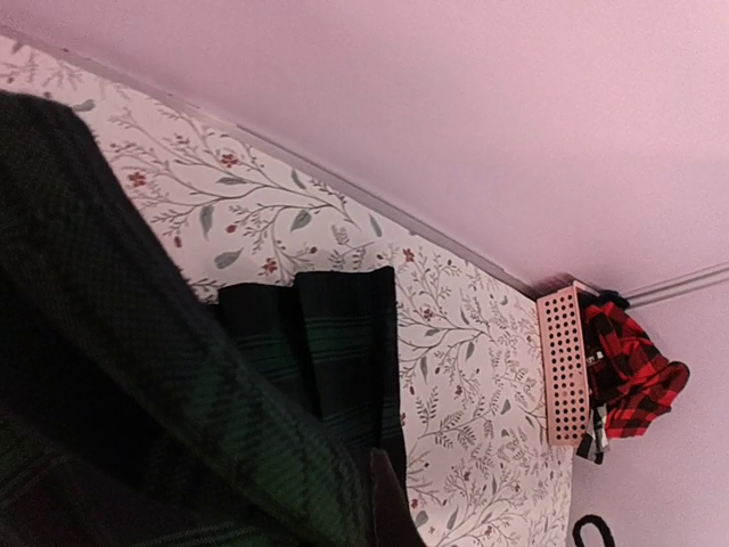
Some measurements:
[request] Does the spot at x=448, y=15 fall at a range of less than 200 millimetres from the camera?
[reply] Nope
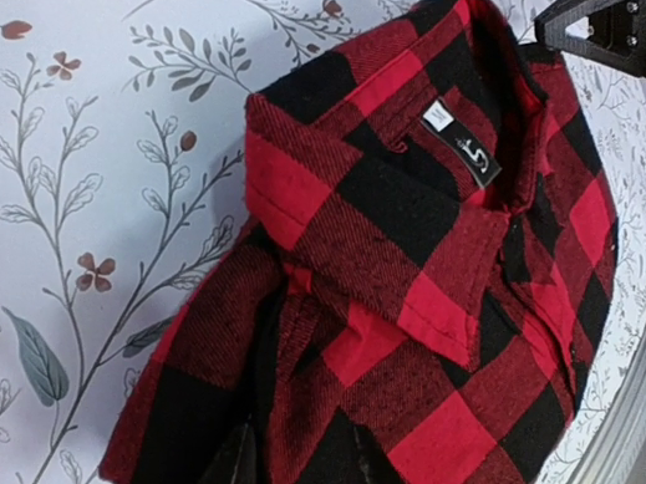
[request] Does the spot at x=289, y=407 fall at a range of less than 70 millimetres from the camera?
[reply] Nope
